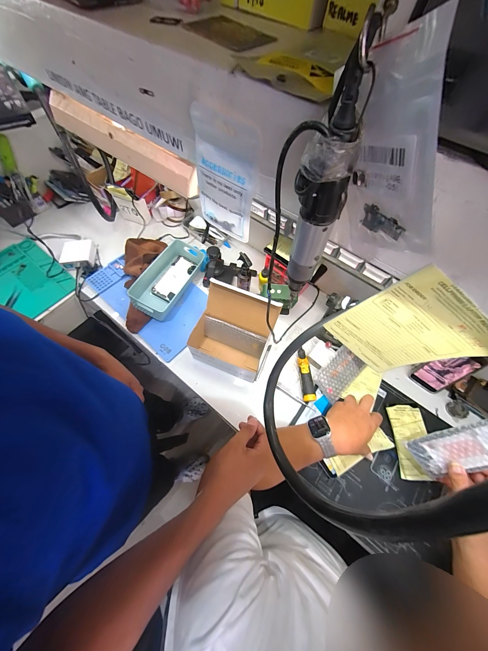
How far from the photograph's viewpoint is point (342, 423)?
0.452 m

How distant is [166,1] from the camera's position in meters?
0.236

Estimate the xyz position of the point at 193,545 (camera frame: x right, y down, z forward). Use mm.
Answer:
(-65, 286, 301)

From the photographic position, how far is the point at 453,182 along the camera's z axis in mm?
147

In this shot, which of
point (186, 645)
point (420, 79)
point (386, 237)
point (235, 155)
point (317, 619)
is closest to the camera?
point (420, 79)

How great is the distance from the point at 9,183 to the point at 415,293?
1073mm

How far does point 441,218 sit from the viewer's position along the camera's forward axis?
167 millimetres

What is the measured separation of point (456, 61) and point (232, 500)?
46.7 cm

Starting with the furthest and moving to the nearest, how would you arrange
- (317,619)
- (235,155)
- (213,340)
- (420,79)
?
(213,340), (317,619), (235,155), (420,79)

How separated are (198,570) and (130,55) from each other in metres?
0.613

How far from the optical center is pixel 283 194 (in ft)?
0.765

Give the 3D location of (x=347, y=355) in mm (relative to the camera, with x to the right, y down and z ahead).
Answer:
(267, 77, 601)

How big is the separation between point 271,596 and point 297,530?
0.283 meters

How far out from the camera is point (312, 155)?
0.495ft

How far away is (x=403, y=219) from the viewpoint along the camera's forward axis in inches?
6.33

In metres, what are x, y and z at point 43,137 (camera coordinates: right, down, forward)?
(-0.645, -0.603, 0.744)

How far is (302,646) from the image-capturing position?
27.7cm

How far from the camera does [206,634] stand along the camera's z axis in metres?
0.261

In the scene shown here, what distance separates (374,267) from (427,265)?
0.856ft

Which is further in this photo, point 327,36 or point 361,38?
point 327,36

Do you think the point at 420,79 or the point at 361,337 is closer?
the point at 420,79

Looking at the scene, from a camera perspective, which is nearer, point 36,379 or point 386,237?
point 386,237

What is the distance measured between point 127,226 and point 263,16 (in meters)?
0.724
